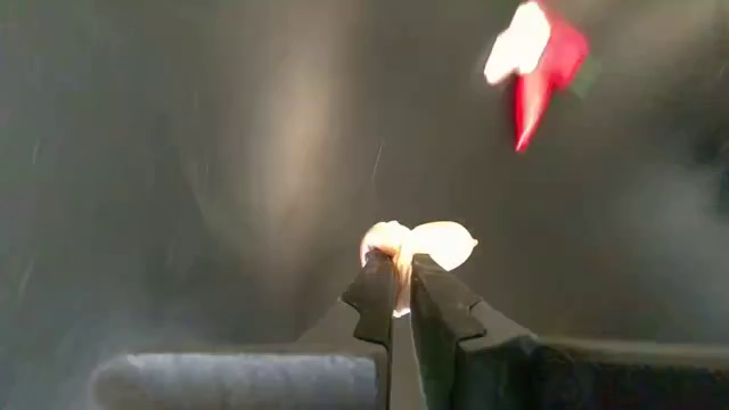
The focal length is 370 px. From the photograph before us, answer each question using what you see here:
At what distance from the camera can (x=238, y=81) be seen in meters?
0.18

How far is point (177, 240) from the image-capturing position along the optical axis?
6.24 inches

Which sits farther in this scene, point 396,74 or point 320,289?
point 396,74

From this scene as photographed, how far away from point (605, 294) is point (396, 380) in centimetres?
14.4

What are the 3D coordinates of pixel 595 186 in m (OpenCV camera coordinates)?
(0.148, -0.014, 0.238)

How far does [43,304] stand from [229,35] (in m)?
0.14

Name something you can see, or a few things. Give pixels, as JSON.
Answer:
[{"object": "whitish-pink bulb", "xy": [420, 244]}]

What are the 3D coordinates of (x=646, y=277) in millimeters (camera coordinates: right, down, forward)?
(183, 45, 238)

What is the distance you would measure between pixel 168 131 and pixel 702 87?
386 mm

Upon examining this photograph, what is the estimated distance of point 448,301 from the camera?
7.3 cm

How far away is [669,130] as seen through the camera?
0.890 feet

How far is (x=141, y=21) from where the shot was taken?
0.17 m

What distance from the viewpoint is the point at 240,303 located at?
0.16 m

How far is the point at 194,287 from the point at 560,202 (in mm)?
209

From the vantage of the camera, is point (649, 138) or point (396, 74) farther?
point (649, 138)

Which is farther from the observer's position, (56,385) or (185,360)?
(56,385)

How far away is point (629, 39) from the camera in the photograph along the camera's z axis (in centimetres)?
27.6

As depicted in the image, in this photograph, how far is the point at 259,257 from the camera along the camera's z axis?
0.17 metres
